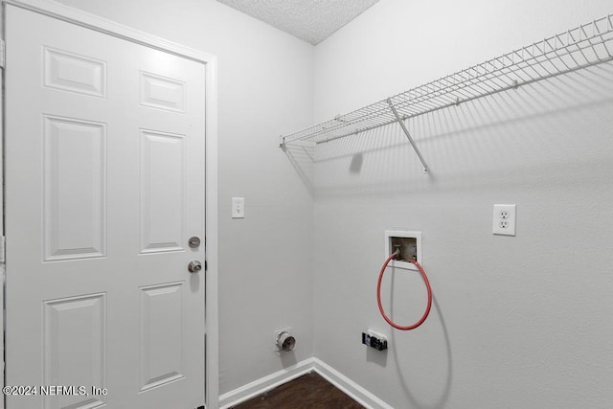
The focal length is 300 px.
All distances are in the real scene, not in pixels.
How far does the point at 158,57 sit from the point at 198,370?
1.66 metres

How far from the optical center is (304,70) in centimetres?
208

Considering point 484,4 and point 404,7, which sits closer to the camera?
point 484,4

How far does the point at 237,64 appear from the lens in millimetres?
1768

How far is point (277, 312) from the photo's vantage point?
1.94 m

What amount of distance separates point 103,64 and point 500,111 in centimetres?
175

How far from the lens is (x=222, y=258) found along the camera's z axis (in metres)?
1.70

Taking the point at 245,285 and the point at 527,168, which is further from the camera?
the point at 245,285

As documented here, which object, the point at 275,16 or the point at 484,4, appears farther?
the point at 275,16

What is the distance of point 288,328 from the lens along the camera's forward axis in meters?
1.99

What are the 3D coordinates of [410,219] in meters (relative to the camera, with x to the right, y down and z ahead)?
(0.54, 0.08, 1.53)

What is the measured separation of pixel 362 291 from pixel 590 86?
136cm

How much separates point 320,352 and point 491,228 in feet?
4.68

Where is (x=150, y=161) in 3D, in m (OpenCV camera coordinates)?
(-0.77, -0.21, 1.47)

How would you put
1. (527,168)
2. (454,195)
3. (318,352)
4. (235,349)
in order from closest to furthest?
(527,168)
(454,195)
(235,349)
(318,352)

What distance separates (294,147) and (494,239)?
4.24ft

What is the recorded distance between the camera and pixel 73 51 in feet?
4.24

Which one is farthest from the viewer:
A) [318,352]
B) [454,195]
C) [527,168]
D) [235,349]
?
[318,352]

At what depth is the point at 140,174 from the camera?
4.73 ft

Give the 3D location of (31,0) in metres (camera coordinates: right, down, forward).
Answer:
(-1.12, -0.83, 1.20)

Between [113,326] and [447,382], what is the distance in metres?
1.58

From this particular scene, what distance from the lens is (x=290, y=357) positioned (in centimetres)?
199

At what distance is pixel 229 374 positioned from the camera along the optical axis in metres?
1.73
